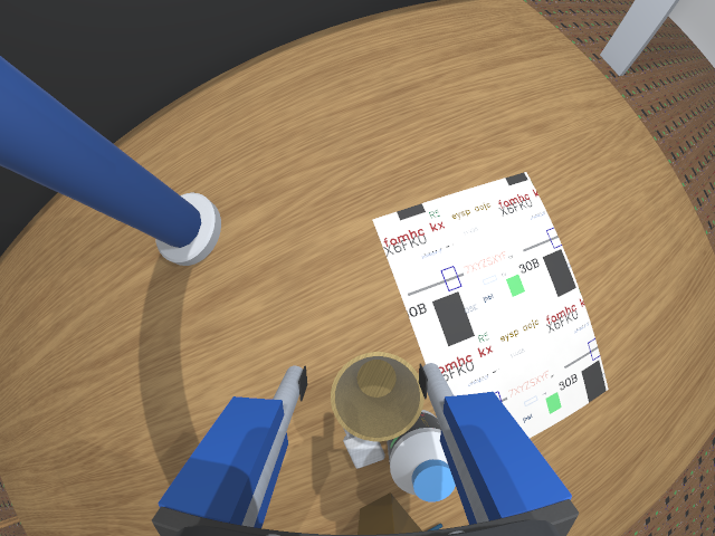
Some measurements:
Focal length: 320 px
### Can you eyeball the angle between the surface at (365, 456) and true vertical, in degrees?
90

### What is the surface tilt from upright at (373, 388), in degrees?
90

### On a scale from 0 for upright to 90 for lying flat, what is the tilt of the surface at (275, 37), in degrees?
0

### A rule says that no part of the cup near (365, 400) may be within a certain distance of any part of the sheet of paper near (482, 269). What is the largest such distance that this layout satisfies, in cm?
2.9

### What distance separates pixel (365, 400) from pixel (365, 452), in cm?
5.7

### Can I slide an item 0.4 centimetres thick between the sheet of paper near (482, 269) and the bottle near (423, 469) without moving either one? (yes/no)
Yes.

